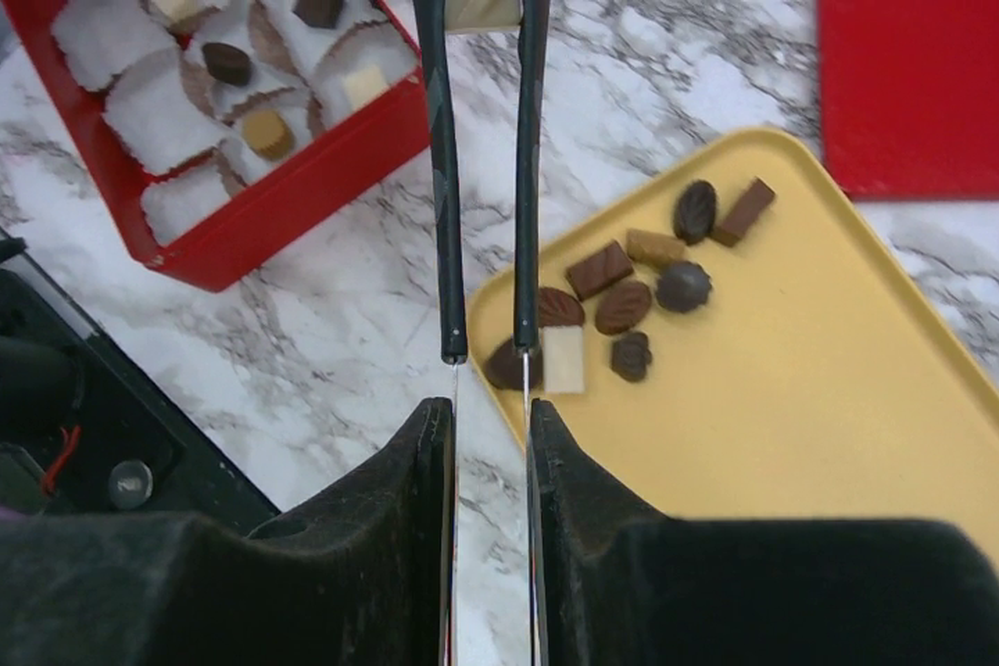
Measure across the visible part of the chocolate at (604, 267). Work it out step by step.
Actual size ≈ 3.4 cm
Edge pixels: (572, 287), (626, 255)
Size in the image = sqrt((626 - 572)^2 + (287 - 255)^2) = 63 px
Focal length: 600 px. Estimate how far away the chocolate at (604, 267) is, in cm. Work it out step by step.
Depth = focal length * actual size / size in the image = 600 * 3.4 / 63 = 32.4 cm
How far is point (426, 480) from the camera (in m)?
0.095
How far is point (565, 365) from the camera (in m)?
0.326
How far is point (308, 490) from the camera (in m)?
0.356
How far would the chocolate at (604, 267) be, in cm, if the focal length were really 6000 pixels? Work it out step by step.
Depth = focal length * actual size / size in the image = 6000 * 3.4 / 63 = 323.8 cm
